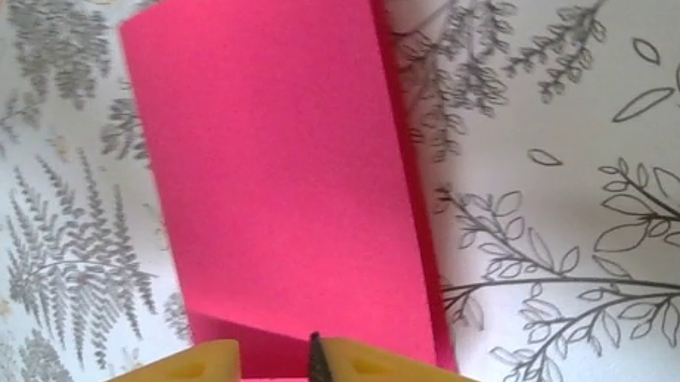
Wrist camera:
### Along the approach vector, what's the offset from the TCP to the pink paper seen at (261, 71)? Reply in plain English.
Projected onto the approach axis, the distance from the fingertips to the pink paper seen at (261, 71) comes to 6.5 cm.

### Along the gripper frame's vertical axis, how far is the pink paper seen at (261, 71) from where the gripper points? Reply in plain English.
The up/down offset of the pink paper seen at (261, 71) from the tool axis, in the gripper frame, is 2.8 cm up.

